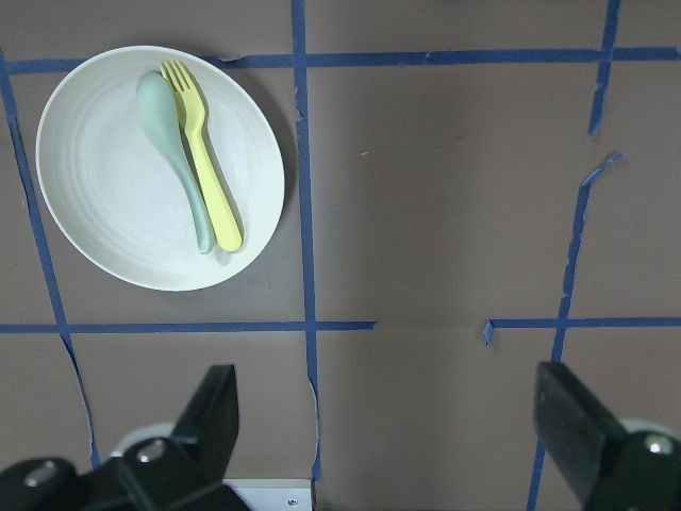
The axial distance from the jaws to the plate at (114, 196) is 28.0cm.
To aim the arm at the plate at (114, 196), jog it 22.2cm to the left and 3.1cm up.
